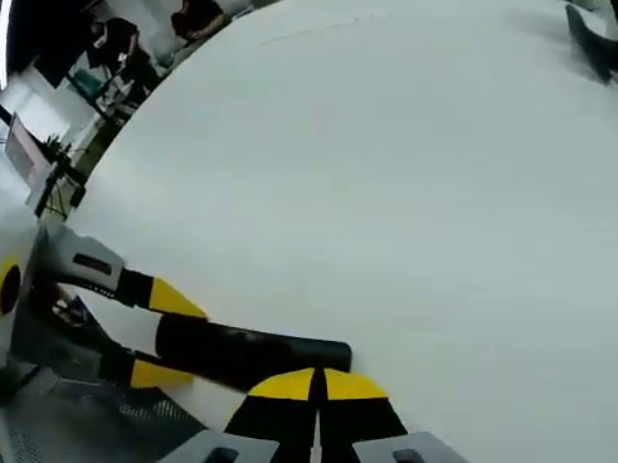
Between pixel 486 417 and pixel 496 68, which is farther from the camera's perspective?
pixel 496 68

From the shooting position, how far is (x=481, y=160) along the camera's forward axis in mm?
160

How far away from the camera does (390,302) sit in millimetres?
142

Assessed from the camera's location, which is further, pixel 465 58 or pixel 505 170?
pixel 465 58

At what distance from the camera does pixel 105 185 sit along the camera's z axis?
1.445 ft

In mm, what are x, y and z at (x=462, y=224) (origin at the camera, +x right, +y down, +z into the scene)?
(95, -5, 146)

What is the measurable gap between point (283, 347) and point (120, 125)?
2291 millimetres

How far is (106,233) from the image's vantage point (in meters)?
0.33

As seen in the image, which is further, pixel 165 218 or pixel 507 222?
pixel 165 218

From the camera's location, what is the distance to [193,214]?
0.805ft

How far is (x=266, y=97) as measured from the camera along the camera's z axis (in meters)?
0.30

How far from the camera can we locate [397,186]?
0.576 feet

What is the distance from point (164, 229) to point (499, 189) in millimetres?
306

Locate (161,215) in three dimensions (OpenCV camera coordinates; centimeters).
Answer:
(-16.9, -1.9, 27.2)

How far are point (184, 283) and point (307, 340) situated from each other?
128 millimetres

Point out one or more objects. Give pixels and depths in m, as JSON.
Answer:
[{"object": "remote", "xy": [251, 352], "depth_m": 0.142}]

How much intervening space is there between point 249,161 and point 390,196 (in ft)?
0.47

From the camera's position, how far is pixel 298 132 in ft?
0.80
